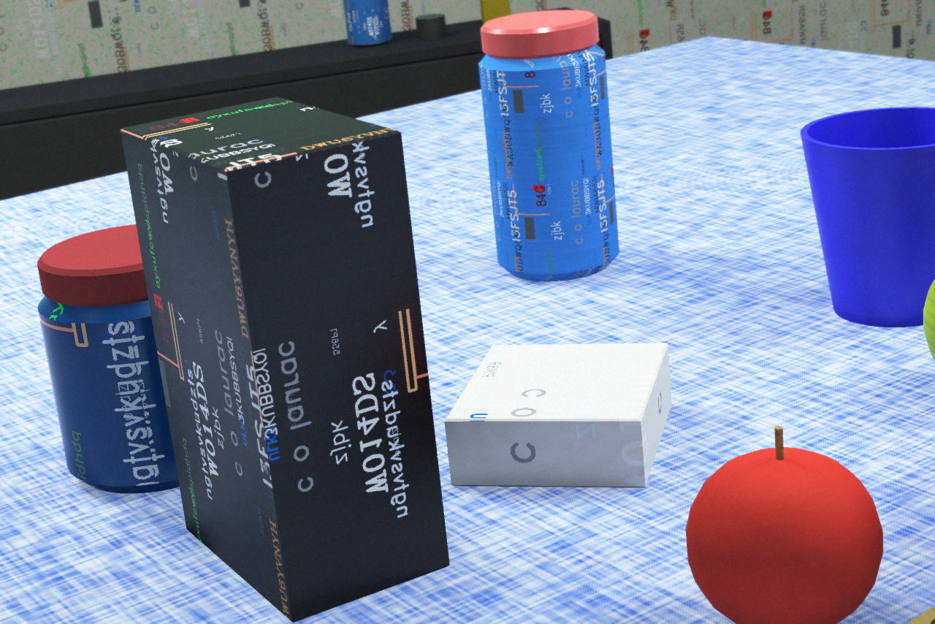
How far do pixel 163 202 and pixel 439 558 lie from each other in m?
0.15

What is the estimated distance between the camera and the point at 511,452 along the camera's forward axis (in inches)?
25.10

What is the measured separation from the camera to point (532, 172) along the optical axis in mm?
859

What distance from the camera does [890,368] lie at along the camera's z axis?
2.362 feet

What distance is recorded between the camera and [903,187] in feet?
2.41

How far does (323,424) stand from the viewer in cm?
54.6

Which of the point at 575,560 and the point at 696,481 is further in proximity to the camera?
the point at 696,481

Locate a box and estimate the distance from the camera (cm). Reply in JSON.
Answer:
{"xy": [561, 416], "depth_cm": 63.0}

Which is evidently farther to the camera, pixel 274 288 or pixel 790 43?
pixel 790 43

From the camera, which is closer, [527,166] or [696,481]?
[696,481]

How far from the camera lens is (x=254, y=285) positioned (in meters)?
0.52

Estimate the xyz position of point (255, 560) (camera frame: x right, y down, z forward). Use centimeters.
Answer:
(-7.2, 8.4, 57.3)

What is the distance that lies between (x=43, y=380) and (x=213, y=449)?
25.9cm

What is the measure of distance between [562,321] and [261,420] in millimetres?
309

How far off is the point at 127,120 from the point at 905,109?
3.982 feet

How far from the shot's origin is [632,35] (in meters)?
4.02

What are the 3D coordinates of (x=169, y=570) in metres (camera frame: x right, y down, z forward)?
(-0.107, 0.093, 0.604)

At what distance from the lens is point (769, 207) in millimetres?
975
